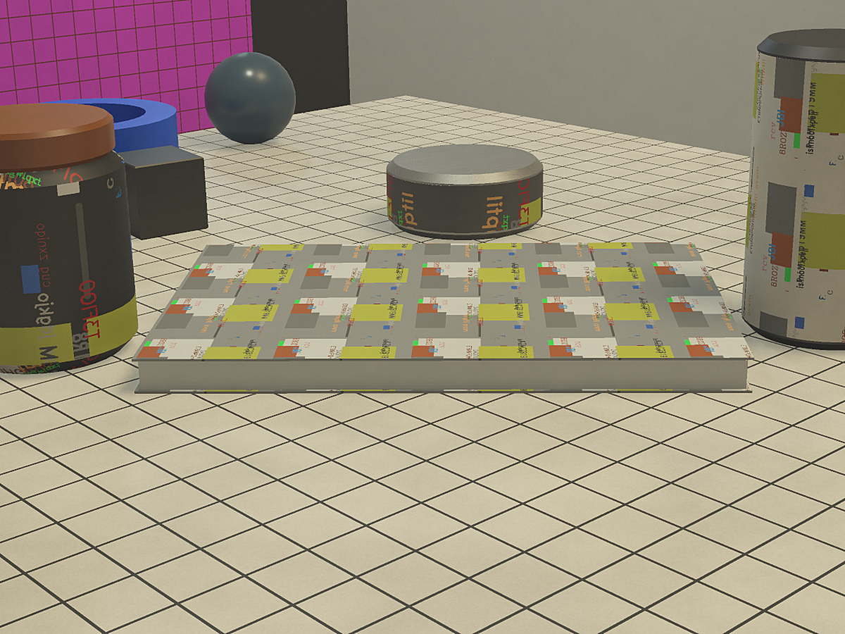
Tell me the distance from the viewpoint to the can located at column 465, row 191. -> I'd estimate 73.7 cm.
Which is closer to where the photo was taken from, the book located at column 446, row 321 or the cube located at column 165, row 191? -> The book is in front.
Which is closer to the camera if you compare pixel column 705, row 593 and the ball located at column 249, row 98? -> Going with pixel column 705, row 593.
Work out how far pixel column 241, row 349 is from the camera's viewpoint. -> About 55.3 cm.
Which of pixel column 14, row 255 and pixel column 132, row 542 is at the front, depth-wise? -> Pixel column 132, row 542 is closest.
What is the depth value of pixel column 169, row 365? -> 54.7 cm or so.
what depth is pixel column 518, row 362 at -> The depth is 54.1 cm.
How much distance lies between the can located at column 465, row 191 and the ball located at column 249, row 98, point to point? -> Roughly 26.9 cm.
